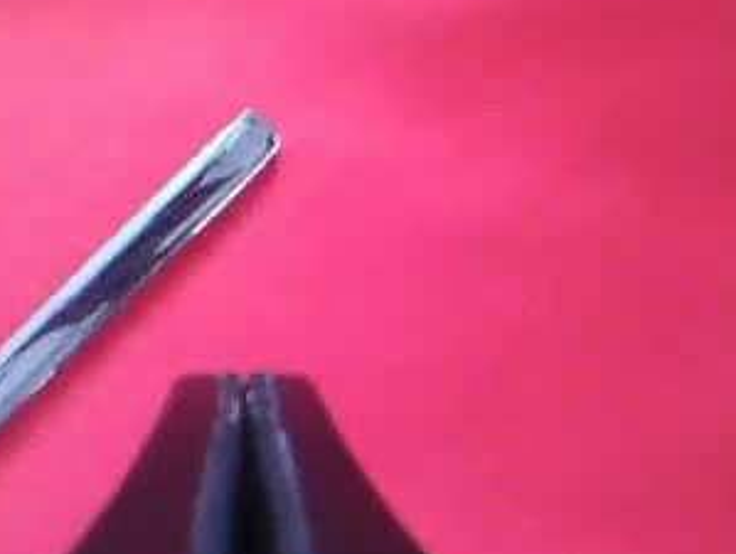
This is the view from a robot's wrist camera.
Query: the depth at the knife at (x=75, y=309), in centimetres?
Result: 21.3 centimetres
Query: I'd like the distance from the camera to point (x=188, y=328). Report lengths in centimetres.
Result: 21.9 centimetres
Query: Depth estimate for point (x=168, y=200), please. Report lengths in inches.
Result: 8.4 inches
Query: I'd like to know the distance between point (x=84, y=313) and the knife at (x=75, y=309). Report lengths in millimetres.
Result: 2 millimetres
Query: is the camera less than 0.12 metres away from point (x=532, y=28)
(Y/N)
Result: N
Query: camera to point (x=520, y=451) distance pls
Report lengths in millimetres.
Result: 236 millimetres
